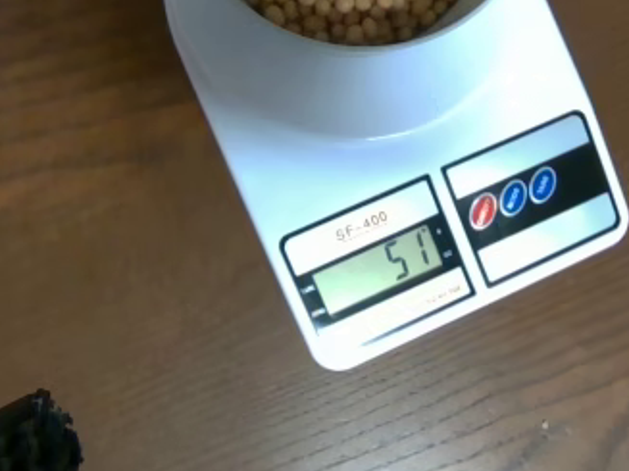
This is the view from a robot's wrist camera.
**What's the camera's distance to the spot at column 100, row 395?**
Estimated at 270 mm.

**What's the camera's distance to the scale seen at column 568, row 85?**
Estimated at 257 mm.

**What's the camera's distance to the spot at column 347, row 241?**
Estimated at 255 mm.

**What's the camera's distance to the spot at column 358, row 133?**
Estimated at 235 mm.

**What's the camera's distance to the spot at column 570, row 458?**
Estimated at 276 mm.

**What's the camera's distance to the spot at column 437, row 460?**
Estimated at 274 mm.

